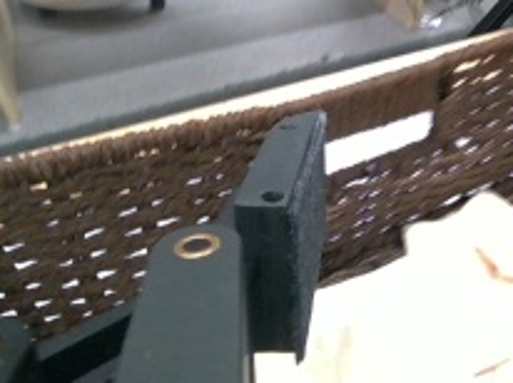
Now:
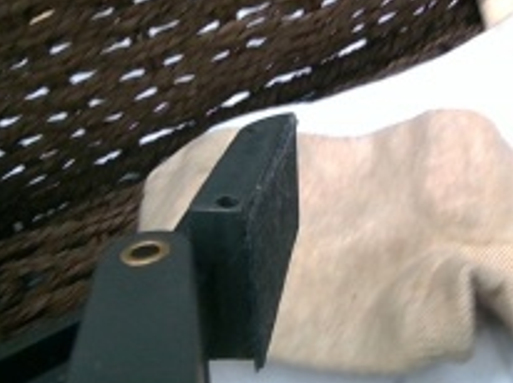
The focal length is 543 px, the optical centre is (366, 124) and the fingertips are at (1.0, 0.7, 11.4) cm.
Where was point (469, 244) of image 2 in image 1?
out of view
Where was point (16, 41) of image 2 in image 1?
[72, 249]
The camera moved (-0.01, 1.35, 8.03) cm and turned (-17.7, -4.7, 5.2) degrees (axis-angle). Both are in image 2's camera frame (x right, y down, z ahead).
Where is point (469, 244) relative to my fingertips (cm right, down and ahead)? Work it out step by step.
Match in image 1: out of view, so can't triangulate
Depth ≈ 13.3 cm
Right of the camera = (x - centre x) × depth / focal length = (469 - 366) × 13.3 / 543 = 2.5 cm
Down from the camera = (y - centre y) × depth / focal length = (244 - 124) × 13.3 / 543 = 2.9 cm
From the fingertips = (right, down, depth) - fingertips = (2.5, 2.9, 13.3) - (1.0, 0.7, 11.4) = (1.5, 2.2, 1.9) cm
Between the fingers? no
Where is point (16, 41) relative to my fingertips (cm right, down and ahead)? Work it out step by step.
Match in image 1: (72, 249)
Lens distortion: small
Corrected for the turn = (72, 249) rotated by (17.7, 4.7, -5.2) degrees = (139, 100)
Shift in x = 139 - 16 = 123 px
Pixels from centre = 139 - 366 = -227 px
Depth = (focal length × move right - pixels from centre × move ahead) / shift = (543 × (-0.01) - (-227) × 8.03) / 123 = (-5.43 - (-1822.81)) / 123 = 1817.38 / 123 = 14.8 cm
Right of the camera = (x - centre x) × depth / focal length = (16 - 366) × 14.8 / 543 = -9.5 cm
Down from the camera = (y - centre y) × depth / focal length = (41 - 124) × 14.8 / 543 = -2.3 cm
From the fingertips = (right, down, depth) - fingertips = (-9.5, -2.3, 14.8) - (1.0, 0.7, 11.4) = (-10.5, -3.0, 3.4) cm
Between the fingers? no
